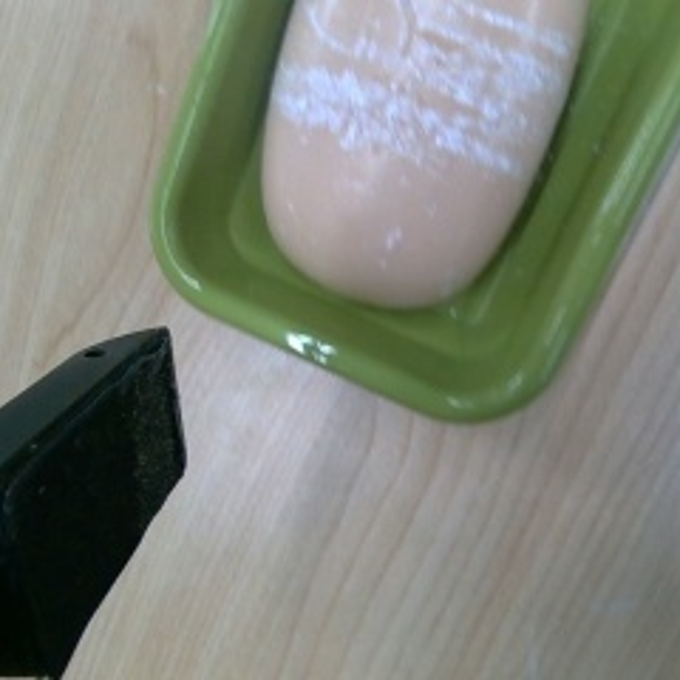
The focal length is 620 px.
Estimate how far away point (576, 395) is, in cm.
16.1
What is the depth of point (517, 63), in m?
0.114
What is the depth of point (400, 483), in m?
0.171
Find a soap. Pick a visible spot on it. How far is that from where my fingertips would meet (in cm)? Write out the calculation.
Where the fingertips would meet: pixel (474, 351), depth ≈ 11.2 cm
Soap: pixel (415, 143), depth ≈ 11.8 cm
Ahead = object depth - fingertip depth = 11.8 - 11.2 = 0.6 cm
Right of the fingertips ≈ -1.1 cm
Down from the fingertips ≈ -4.0 cm
Straight-line distance = sqrt(ahead^2 + right^2 + down^2) = sqrt(0.6^2 + (-1.1)^2 + (-4.0)^2) = 4.2 cm
